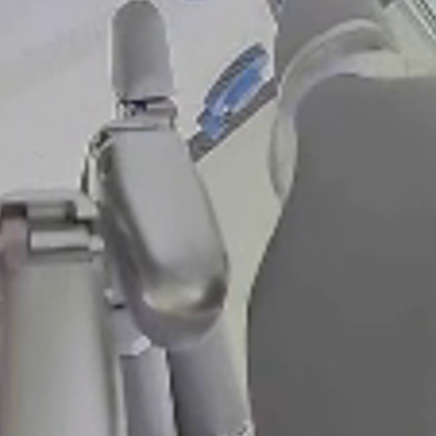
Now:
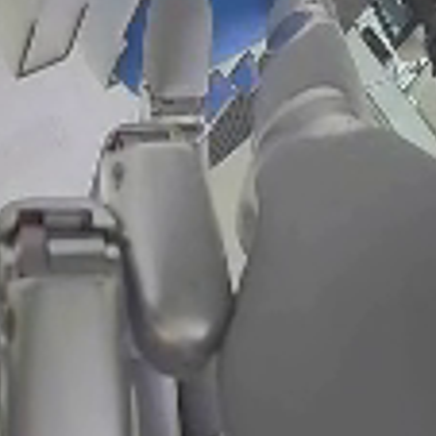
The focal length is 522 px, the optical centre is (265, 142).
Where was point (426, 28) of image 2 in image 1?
out of view
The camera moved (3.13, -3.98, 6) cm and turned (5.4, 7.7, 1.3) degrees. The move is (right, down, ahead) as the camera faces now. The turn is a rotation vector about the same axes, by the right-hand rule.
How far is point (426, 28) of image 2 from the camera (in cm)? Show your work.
Match in image 1: out of view, so can't triangulate
Depth by eye ~ 175.6 cm
